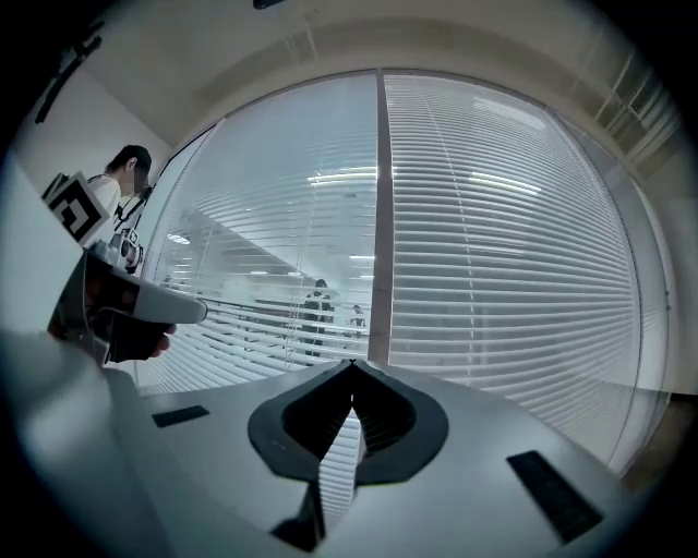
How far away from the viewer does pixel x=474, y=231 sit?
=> 26.3 centimeters
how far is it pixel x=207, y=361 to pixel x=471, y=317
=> 56.4 centimeters
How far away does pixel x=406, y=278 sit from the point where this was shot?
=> 26.6 centimeters
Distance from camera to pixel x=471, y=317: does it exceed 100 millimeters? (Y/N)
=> Y
